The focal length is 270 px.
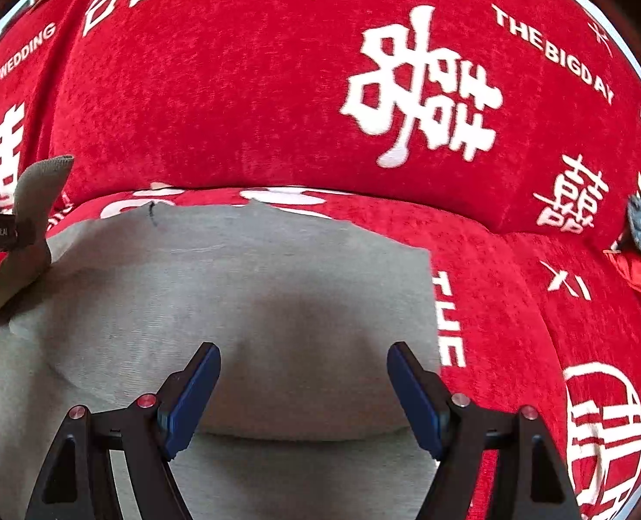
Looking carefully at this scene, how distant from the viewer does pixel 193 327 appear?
0.533 ft

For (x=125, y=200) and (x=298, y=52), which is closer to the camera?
(x=298, y=52)

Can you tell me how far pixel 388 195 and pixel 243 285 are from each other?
0.221 metres

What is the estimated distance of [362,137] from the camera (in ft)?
0.856

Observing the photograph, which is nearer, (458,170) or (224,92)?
(224,92)

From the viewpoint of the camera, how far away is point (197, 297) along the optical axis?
0.182 metres

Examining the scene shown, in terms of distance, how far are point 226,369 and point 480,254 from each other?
0.287m

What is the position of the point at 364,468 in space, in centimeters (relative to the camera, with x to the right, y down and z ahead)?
(2.5, 10.8, 10.6)

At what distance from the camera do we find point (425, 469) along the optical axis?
0.101 meters

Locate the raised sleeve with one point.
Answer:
(37, 198)

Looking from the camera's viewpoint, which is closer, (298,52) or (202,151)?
(298,52)

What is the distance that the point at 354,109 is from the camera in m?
0.241

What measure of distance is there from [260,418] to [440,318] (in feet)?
0.501

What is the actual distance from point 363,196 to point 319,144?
94mm

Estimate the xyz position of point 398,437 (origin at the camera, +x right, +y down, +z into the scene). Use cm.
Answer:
(4.5, 9.6, 11.9)

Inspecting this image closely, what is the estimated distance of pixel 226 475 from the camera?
0.318ft

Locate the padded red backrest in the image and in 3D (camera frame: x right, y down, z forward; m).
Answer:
(266, 89), at (-0.052, -0.177, 0.230)

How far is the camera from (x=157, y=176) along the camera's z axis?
0.302 meters

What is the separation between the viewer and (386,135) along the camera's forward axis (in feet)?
0.841
